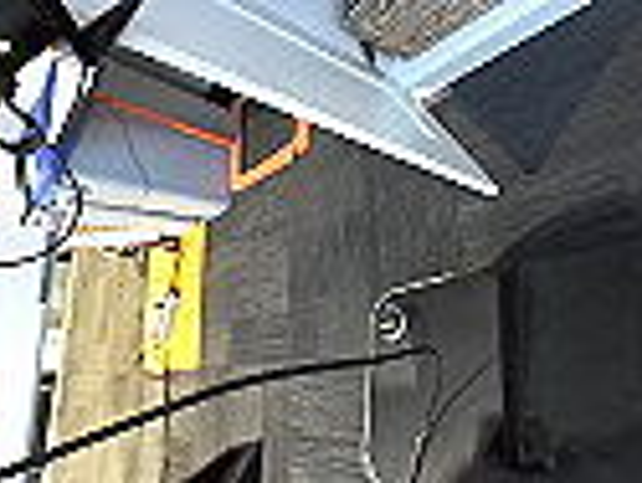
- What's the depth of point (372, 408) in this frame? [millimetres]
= 691
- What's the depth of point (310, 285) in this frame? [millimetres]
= 1306
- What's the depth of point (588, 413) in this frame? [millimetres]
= 481
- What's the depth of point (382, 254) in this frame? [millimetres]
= 1112
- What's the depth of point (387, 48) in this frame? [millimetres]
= 992
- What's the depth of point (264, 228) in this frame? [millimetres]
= 1544
